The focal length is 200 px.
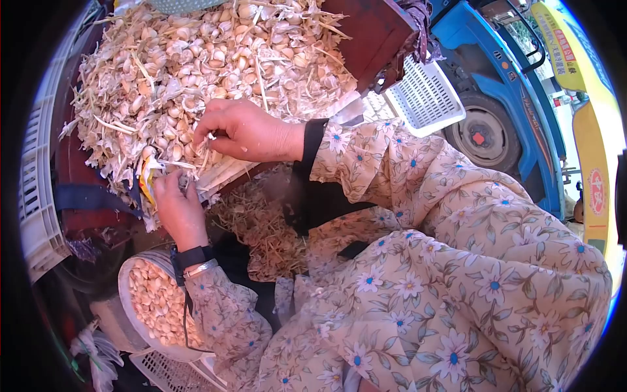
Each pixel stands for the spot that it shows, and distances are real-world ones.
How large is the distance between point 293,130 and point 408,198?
158 millimetres

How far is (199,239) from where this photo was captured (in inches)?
9.18

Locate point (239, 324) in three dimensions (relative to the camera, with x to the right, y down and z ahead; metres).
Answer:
(-0.119, 0.173, 0.219)

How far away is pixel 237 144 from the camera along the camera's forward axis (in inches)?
8.00

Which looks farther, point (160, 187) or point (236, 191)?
point (236, 191)

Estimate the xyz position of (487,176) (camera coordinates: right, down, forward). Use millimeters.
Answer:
(146, -21, 137)

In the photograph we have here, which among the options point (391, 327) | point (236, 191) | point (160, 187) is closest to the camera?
point (391, 327)

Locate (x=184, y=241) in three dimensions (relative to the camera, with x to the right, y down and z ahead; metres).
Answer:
(-0.196, 0.058, 0.226)

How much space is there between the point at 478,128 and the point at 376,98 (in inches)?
23.18

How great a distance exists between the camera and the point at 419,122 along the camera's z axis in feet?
2.91

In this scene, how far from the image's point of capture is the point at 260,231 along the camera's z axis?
0.58 m

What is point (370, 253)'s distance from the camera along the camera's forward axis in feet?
0.70

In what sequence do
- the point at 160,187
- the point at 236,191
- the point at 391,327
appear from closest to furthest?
the point at 391,327 → the point at 160,187 → the point at 236,191

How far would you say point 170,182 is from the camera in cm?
22.8

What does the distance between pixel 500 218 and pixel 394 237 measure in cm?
11.1

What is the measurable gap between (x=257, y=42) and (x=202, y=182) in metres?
0.27

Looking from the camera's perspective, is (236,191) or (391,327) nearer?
(391,327)

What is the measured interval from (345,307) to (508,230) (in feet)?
0.55

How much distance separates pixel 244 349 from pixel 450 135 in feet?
3.95

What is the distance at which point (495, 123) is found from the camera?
0.64m

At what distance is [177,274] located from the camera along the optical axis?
9.19 inches

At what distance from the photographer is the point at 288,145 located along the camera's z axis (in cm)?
21.6
